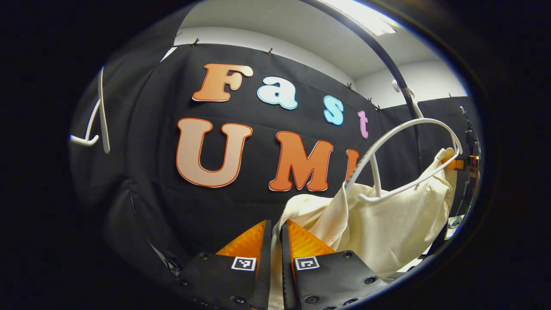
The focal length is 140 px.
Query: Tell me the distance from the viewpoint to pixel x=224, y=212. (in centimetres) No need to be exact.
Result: 52 cm
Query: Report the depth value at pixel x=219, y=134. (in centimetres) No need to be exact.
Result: 55 cm
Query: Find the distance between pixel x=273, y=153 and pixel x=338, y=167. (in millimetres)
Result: 424 mm
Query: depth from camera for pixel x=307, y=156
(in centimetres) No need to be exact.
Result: 69 cm
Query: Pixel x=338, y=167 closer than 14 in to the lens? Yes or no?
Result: no
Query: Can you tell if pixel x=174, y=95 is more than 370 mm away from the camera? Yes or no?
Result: yes
